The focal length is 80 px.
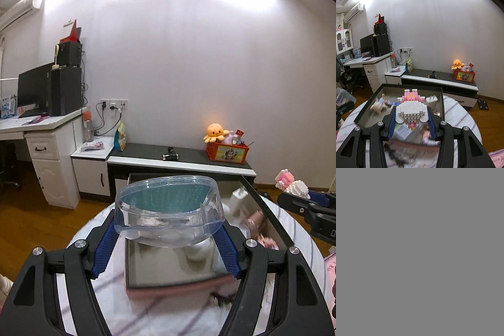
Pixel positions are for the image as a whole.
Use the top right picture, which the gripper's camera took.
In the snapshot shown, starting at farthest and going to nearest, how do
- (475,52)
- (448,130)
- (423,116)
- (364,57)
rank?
1. (364,57)
2. (475,52)
3. (423,116)
4. (448,130)

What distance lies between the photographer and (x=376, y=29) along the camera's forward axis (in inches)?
35.90

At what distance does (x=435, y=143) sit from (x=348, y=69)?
2.012m

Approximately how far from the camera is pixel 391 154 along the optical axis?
14.4 centimetres

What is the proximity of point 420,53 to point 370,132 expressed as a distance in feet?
4.447

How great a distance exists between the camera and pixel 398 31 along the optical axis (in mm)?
1139

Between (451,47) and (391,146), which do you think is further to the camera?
(451,47)

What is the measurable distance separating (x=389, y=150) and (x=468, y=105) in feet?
4.181

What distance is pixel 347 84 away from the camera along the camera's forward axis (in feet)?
4.193

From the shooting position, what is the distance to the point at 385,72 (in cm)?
125.0

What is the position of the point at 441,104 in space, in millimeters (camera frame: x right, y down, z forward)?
(82, 77, 289)

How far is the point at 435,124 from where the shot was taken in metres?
0.074

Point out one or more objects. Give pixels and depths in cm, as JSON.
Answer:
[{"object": "container", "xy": [343, 97], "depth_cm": 9.9}, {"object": "small doll", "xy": [379, 103], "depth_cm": 27.3}, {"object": "white desk", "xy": [371, 61], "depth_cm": 97.1}, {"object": "white charger plug", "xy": [432, 101], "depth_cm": 27.4}, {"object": "striped white cloth", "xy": [462, 124], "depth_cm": 23.3}, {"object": "box", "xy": [442, 103], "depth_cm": 26.1}]

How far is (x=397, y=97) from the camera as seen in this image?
1.167 feet

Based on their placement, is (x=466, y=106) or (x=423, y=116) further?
(x=466, y=106)

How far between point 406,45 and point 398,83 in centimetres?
67.3

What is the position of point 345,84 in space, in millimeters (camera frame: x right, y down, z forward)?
(-1732, -14, 1255)

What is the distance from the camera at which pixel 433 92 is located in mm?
339
